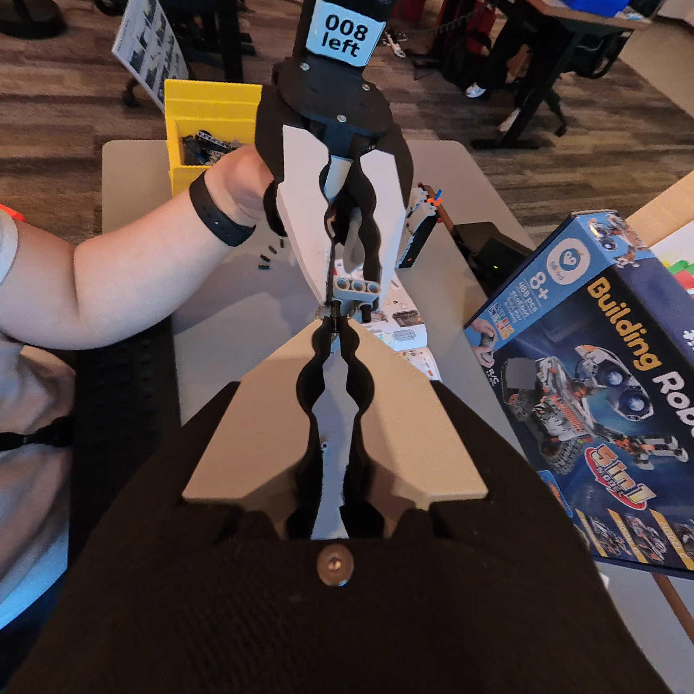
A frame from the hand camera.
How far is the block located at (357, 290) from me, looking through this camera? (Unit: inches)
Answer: Approximately 5.8 inches.
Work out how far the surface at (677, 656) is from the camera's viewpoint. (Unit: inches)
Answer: Approximately 13.9 inches.
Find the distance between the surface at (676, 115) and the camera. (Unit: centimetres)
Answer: Approximately 320.4 centimetres.
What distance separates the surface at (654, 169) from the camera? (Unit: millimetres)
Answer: Approximately 2556 millimetres.
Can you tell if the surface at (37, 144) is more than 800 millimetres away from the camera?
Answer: Yes.
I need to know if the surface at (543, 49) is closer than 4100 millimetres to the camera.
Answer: Yes.
